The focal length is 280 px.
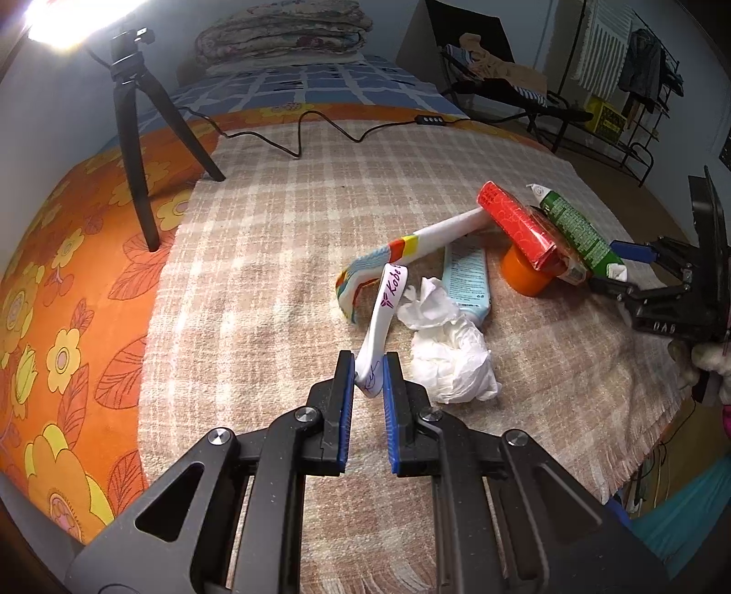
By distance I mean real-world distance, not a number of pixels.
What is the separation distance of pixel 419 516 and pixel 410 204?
0.250m

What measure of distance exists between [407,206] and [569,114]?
1265 mm

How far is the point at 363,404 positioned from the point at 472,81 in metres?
1.186

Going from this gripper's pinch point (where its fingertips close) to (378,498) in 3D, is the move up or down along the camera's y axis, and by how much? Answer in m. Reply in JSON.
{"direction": "down", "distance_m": 0.076}

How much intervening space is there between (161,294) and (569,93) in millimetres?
2251

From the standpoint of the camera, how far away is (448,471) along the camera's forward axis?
56mm

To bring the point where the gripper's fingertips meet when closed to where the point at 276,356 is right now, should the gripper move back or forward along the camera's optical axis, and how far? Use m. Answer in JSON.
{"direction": "forward", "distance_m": 0.030}

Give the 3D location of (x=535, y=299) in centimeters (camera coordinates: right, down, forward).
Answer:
(14.3, 0.9, 20.8)

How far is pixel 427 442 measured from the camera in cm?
7.1

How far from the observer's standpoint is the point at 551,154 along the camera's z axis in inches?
19.68

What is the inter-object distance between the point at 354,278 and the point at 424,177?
190mm

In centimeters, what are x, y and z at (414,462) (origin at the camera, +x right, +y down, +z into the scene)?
(1.3, 4.7, 6.5)

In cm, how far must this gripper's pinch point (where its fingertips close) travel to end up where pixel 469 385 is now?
5.6

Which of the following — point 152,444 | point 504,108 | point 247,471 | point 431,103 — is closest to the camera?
point 247,471

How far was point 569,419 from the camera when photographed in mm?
149

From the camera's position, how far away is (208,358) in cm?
15.2

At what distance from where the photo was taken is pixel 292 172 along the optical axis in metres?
0.275

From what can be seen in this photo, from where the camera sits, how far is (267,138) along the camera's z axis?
0.319 meters

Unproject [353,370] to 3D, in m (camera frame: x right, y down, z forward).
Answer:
(-0.005, 0.032, 0.108)

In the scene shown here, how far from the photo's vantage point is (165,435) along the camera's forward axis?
0.390 ft

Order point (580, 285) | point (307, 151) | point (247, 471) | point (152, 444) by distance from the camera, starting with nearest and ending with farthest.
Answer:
point (247, 471)
point (152, 444)
point (580, 285)
point (307, 151)

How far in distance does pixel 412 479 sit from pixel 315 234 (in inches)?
7.35

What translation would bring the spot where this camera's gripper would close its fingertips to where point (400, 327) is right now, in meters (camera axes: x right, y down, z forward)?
(0.023, -0.010, 0.050)

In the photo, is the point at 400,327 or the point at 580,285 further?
the point at 580,285

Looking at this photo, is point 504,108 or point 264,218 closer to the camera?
point 264,218

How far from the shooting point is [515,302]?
203 mm

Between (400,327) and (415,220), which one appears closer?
(400,327)
